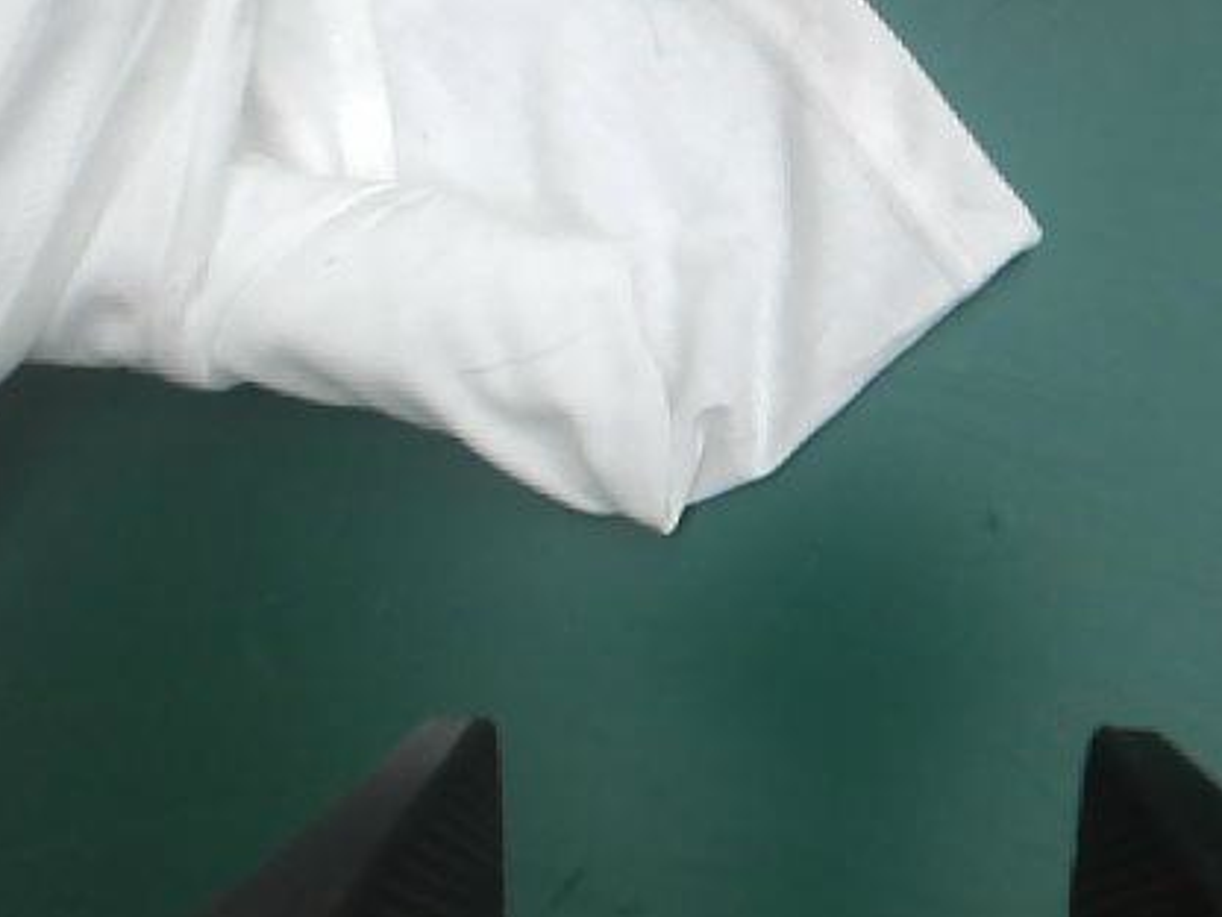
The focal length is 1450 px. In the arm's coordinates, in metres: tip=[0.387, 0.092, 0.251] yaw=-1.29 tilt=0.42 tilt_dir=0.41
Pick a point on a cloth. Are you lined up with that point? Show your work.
Cloth: at (477, 124)
Where the gripper would land: (823, 651)
Offset right in the image ≈ -0.072 m
Offset up in the image ≈ 0.106 m
Image right, in the arm's axes = (cos(yaw), sin(yaw)) = (cos(-1.29), sin(-1.29)) = (0.277, -0.961)
Image up, in the arm's axes = (-sin(yaw), cos(yaw)) = (0.961, 0.277)
Move = offset right × image right + offset up × image up = -0.072 × (0.277, -0.961) + 0.106 × (0.961, 0.277) = (0.082, 0.099) m
Target = tip + move = (0.387, 0.092) + (0.082, 0.099) = (0.469, 0.191) m
Distance to move = √(0.082² + 0.099²) = 0.129 m
Lined up (within 0.02 m)? 0.129 ≥ 0.02, so no
